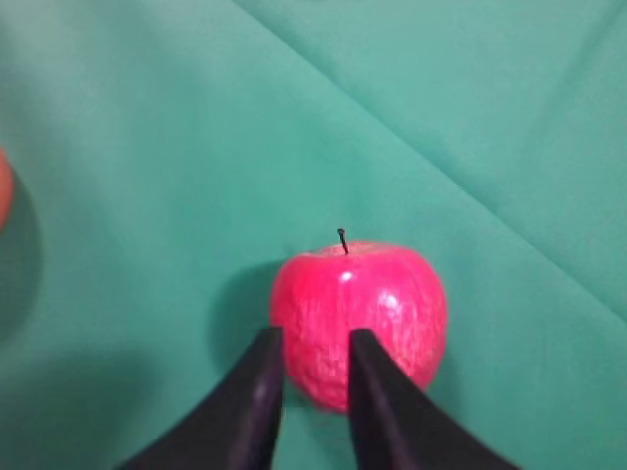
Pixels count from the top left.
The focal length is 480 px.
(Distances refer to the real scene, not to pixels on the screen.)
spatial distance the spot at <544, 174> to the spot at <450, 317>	95 mm.
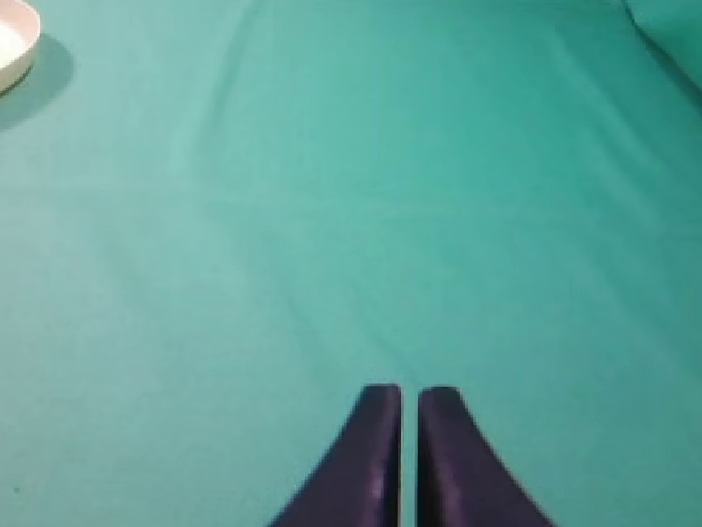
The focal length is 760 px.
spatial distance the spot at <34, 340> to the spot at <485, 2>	490 mm.
